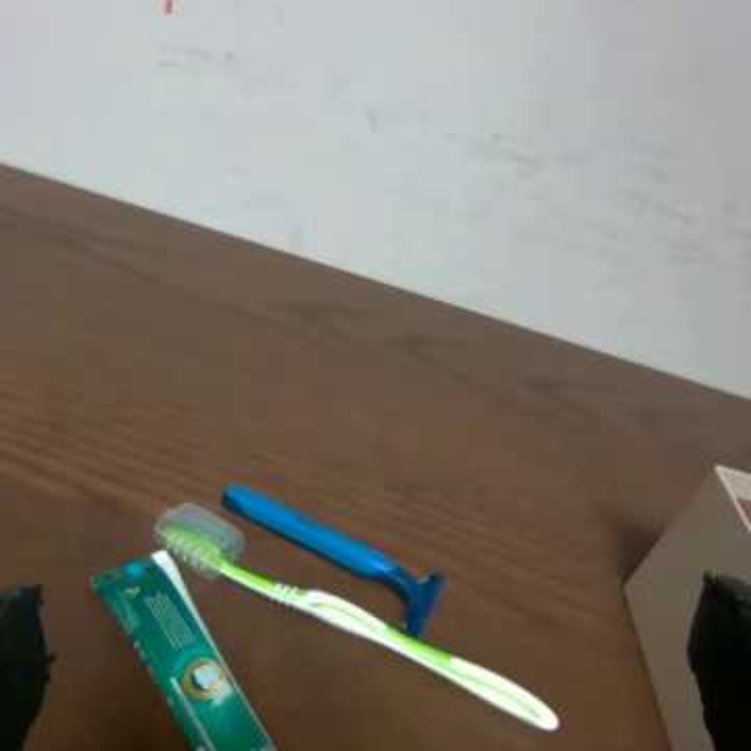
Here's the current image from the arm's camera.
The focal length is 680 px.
Query: Which image direction, right or left, takes a centred tool toward the green toothpaste tube?
A: left B: right
Result: A: left
Query: If I flick the green toothpaste tube sideways toward whichever left-or-right border of the image is farthest, does it go left or right?
A: left B: right
Result: B: right
